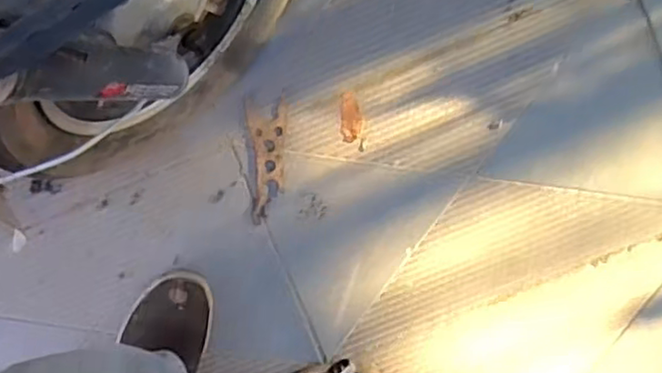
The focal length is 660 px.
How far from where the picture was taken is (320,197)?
0.793 metres

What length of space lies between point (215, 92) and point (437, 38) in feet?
0.862

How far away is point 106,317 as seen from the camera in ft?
2.706

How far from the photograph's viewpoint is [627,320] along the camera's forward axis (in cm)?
80.9

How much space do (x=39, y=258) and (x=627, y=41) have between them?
29.23 inches

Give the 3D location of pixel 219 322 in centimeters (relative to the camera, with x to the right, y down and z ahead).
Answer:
(-13.6, 16.5, 81.4)

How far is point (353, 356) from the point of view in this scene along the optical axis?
0.818 meters

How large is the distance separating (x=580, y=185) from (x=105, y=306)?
59.4 centimetres

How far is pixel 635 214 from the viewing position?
791 millimetres

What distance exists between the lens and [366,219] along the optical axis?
0.797 meters

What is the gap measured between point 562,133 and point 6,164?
0.587 metres

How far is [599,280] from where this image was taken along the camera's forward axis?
80.4cm

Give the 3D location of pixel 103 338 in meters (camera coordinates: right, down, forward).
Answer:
(-0.284, 0.190, 0.832)

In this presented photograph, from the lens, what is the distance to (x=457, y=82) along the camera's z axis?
0.769 meters

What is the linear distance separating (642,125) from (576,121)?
0.259 feet

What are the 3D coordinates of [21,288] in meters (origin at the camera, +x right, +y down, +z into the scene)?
(-0.385, 0.127, 0.825)

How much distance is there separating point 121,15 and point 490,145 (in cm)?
44.2

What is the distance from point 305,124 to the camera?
0.781 meters
